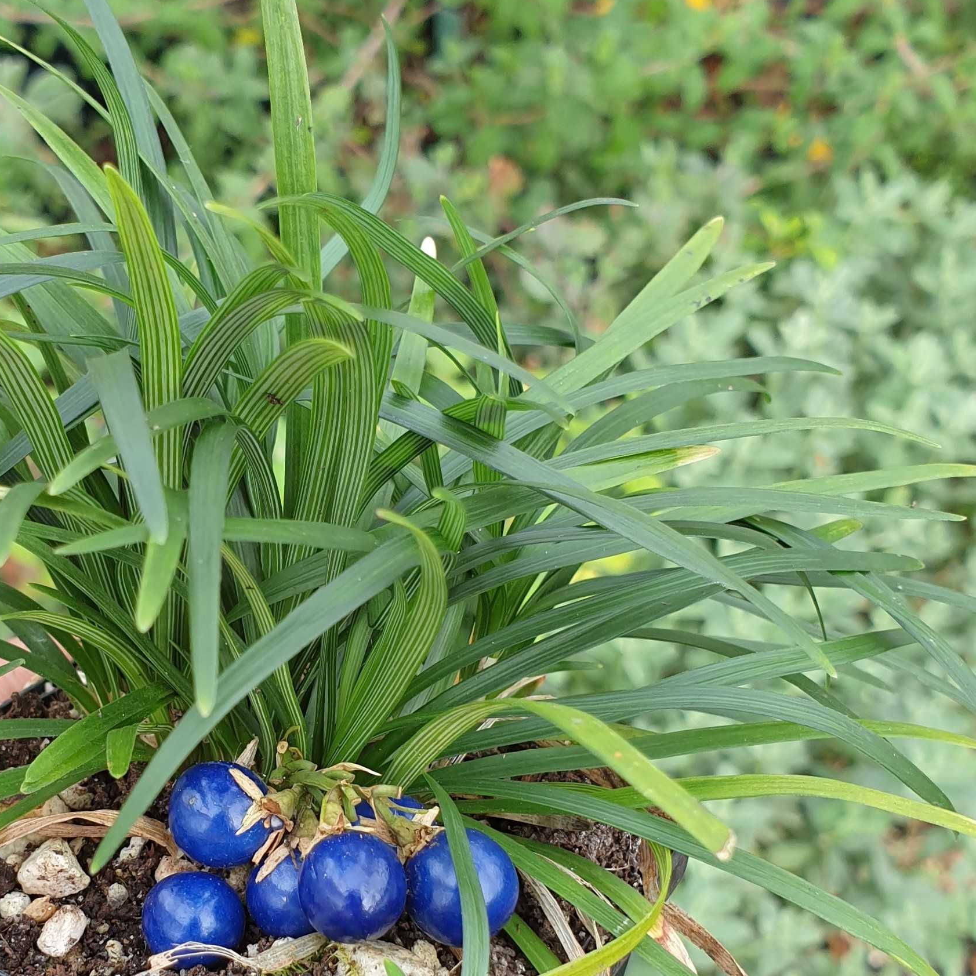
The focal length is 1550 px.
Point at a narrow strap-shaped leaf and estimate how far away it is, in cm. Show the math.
Location: (679, 701)
Endpoints: (413, 736), (946, 798)
Size in the image = √((946 - 413)² + (798 - 736)²) = 537 px
True size ≈ 4.8 cm
Distance = focal length × true size / size in the image = 1550 × 4.8 / 537 = 13.9 cm
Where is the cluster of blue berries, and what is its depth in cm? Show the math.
Location: (313, 864)
Endpoints: (165, 878), (516, 878)
Size in the image = 516 - 165 = 351 px
True size ≈ 3.1 cm
Distance = focal length × true size / size in the image = 1550 × 3.1 / 351 = 13.7 cm
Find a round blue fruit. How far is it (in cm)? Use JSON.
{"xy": [446, 888], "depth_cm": 13.7}
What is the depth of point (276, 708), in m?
0.146
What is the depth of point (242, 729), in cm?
15.3
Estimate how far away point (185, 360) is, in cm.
13.0
